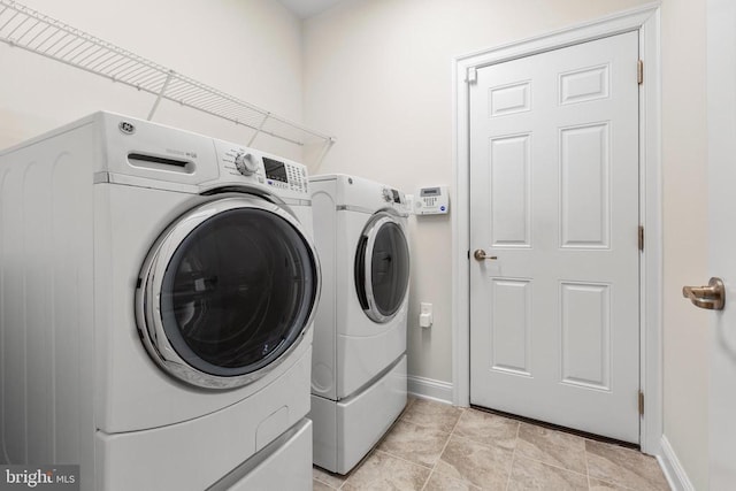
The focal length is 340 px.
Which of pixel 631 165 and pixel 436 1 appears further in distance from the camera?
pixel 436 1

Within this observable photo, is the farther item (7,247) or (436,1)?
(436,1)

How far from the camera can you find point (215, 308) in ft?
2.90

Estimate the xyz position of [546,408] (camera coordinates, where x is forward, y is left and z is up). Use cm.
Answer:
(180, -95, -87)

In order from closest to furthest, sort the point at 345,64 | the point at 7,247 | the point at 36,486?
the point at 36,486 → the point at 7,247 → the point at 345,64

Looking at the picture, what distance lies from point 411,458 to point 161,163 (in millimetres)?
1532

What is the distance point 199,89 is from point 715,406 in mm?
2250

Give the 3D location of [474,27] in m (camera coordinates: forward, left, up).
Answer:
(1.97, -0.61, 1.26)

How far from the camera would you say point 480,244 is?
6.48 ft

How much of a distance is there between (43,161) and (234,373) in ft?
2.40

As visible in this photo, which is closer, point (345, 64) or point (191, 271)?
point (191, 271)

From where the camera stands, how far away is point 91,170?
721 mm

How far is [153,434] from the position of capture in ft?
2.50

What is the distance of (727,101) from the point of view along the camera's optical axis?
1.99 feet

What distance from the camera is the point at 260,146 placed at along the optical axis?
7.48 ft

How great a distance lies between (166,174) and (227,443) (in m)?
0.71

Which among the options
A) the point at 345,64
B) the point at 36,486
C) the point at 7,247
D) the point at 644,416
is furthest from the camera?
the point at 345,64

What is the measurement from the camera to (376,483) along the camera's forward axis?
138 centimetres

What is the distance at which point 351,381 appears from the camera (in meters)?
1.42

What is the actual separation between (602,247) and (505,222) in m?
0.47

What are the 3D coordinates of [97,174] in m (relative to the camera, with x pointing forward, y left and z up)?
(0.71, 0.56, 0.15)

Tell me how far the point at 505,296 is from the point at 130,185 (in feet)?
5.87

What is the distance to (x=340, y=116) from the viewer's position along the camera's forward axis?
244cm
